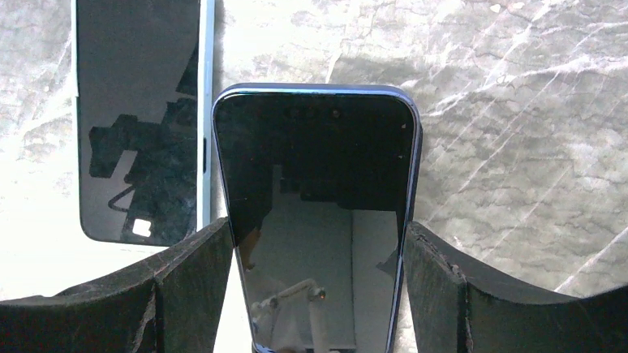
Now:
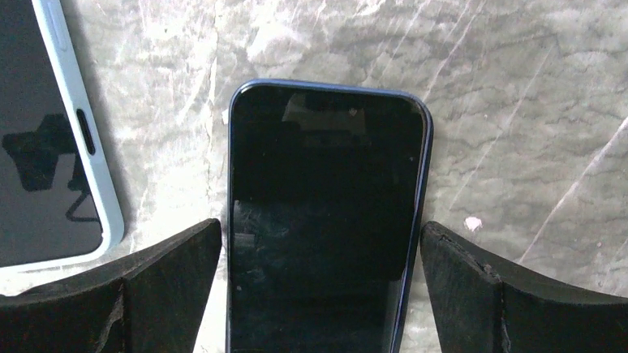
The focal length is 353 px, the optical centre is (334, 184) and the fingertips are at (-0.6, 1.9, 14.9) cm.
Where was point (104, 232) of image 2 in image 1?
[195, 225]
